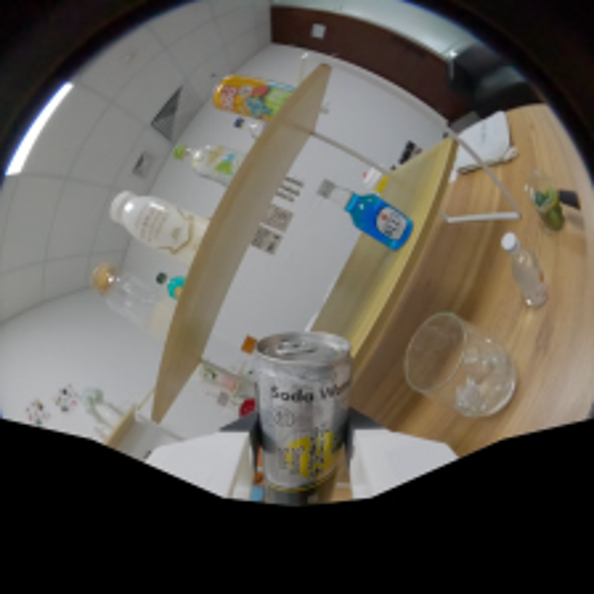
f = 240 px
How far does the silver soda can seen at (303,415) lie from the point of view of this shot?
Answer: Depth: 95mm.
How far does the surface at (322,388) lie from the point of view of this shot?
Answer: Depth: 95mm.
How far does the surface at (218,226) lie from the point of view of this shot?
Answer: Depth: 181mm.
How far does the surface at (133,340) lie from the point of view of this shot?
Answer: Depth: 1362mm.
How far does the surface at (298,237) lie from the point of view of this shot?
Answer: Depth: 1974mm.
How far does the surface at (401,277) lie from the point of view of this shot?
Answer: Depth: 196mm.
